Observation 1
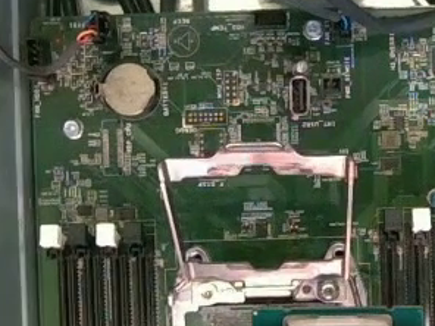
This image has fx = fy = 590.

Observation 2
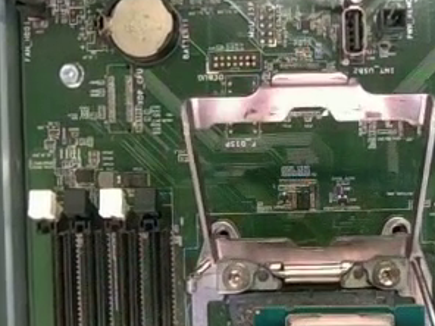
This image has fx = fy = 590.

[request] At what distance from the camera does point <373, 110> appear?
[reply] 0.179 meters
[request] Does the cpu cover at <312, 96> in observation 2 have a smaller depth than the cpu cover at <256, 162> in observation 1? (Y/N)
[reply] Y
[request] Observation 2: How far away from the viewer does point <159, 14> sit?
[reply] 0.184 meters
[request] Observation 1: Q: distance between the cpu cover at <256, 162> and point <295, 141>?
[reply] 0.017 meters
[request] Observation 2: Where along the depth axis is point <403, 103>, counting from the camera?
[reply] 0.177 meters
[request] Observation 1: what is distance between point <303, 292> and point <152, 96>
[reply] 0.094 meters
